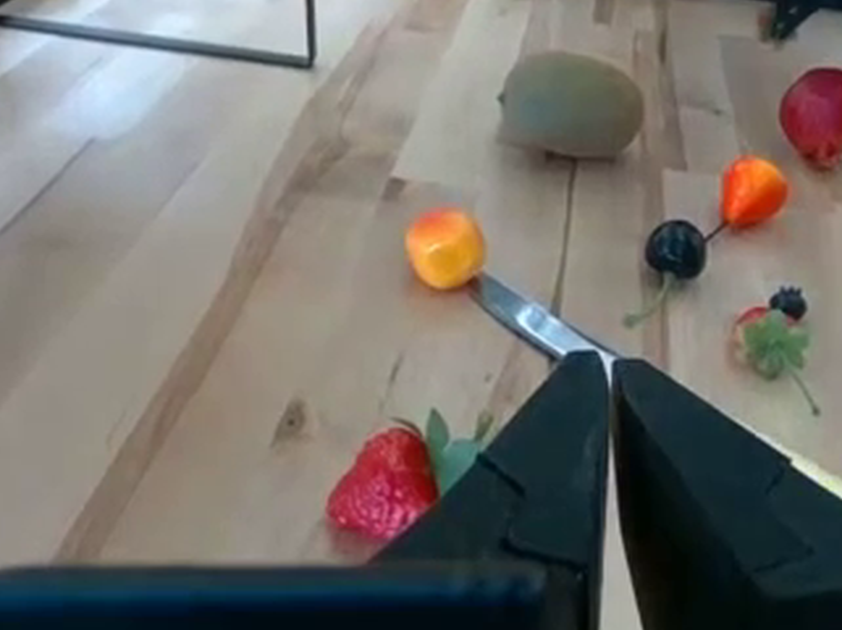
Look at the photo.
[request] After exchanging the two side halves of this picture, would the right half contain the kiwi at column 567, row 101? Return JSON.
[reply] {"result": "no"}
[request] A curtain is raised over the photo from its bottom edge. Which of the knife at column 533, row 324 or the kiwi at column 567, row 101 gets covered first? Return JSON.
[reply] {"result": "the knife"}
[request] Which side should I shove the kiwi at column 567, row 101 from, left or right, so it slides out of the frame across the closer side edge? Return JSON.
[reply] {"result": "left"}
